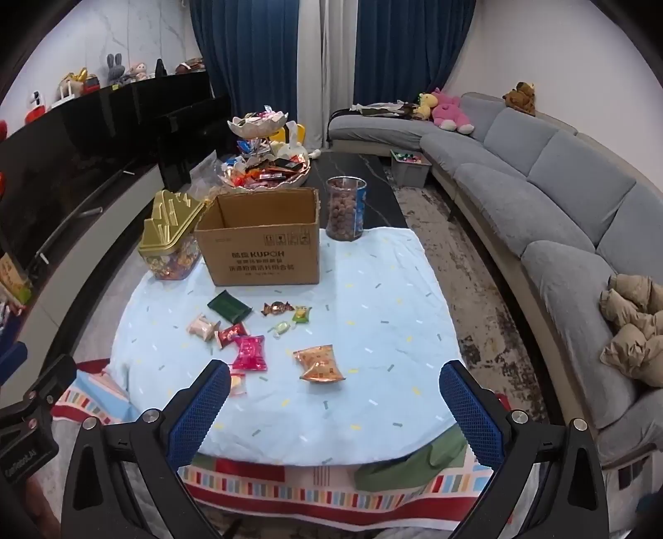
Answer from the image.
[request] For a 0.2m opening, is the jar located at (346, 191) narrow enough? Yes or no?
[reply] Yes
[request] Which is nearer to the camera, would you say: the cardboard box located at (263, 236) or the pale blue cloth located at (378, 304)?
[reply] The cardboard box
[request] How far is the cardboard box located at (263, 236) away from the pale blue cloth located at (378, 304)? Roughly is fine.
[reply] Approx. 0.25m
